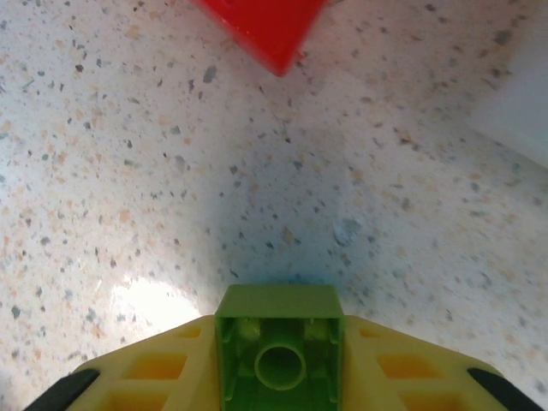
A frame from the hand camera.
Prompt: Estimate how far from the lens point [22, 390] is. (Unit: m) A rough figure will do. Number only.
Response: 0.12

Prompt: Tell me how far into the scene point [248, 74] sits, measured from the camera. (Unit: m) A rough figure will do. Number only.
Response: 0.10

Prompt: How far into the scene is point [297, 13], counting from the camera? (Unit: m) A rough figure will do. Number only.
Response: 0.06

Prompt: What's the depth of point [268, 231] in this frame? (Unit: m) A rough figure will do. Number only.
Response: 0.11

Prompt: Which sits closer to the camera, point [189, 374] or point [12, 279], in this frame?
Response: point [189, 374]

Prompt: Estimate the distance from the camera to point [329, 45]. (Unit: m) A rough figure will do. Number only.
Response: 0.10

